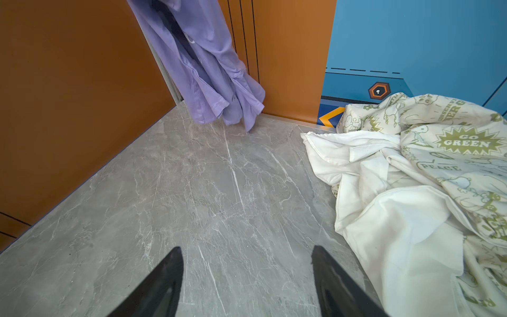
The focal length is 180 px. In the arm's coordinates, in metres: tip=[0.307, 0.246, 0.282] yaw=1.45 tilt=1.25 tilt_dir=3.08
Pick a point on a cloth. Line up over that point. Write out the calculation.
Cloth: pixel (219, 90)
Going straight down, the gripper lands at: (272, 311)
Gap right in the picture ≈ -0.080 m
Gap up in the picture ≈ 0.371 m
Picture right, in the arm's axes = (cos(yaw), sin(yaw)) = (cos(1.45), sin(1.45)) = (0.121, 0.993)
Picture up, in the arm's axes = (-sin(yaw), cos(yaw)) = (-0.993, 0.121)
Move = gap right × picture right + gap up × picture up = -0.080 × (0.121, 0.993) + 0.371 × (-0.993, 0.121) = (-0.378, -0.035) m
New position = tip + move = (0.307, 0.246) + (-0.378, -0.035) = (-0.071, 0.211) m
Distance to move = √((-0.378)² + (-0.035)²) = 0.380 m
Lined up to begin with (within 0.02 m)? 0.380 ≥ 0.02, so no
